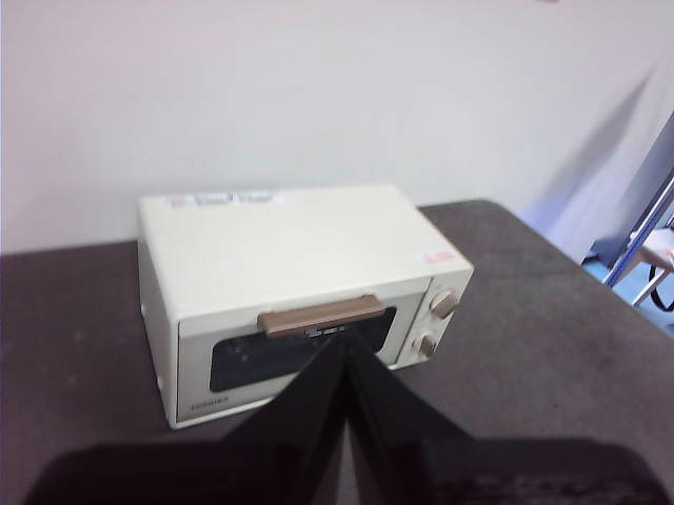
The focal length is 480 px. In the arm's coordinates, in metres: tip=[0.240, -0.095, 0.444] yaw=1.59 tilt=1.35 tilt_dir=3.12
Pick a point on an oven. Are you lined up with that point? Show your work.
Oven: pixel (301, 289)
Where the gripper would land, going straight down: below the image
Error right in the image ≈ -0.004 m
Error up in the image ≈ 0.301 m
Image right, in the arm's axes = (cos(yaw), sin(yaw)) = (cos(1.59), sin(1.59)) = (-0.019, 1.000)
Image up, in the arm's axes = (-sin(yaw), cos(yaw)) = (-1.000, -0.019)
Move = error right × image right + error up × image up = -0.004 × (-0.019, 1.000) + 0.301 × (-1.000, -0.019) = (-0.301, -0.010) m
Goal = tip + move = (0.240, -0.095) + (-0.301, -0.010) = (-0.061, -0.105) m
Distance to move = √((-0.301)² + (-0.010)²) = 0.301 m
Lined up (within 0.02 m)? 0.301 ≥ 0.02, so no
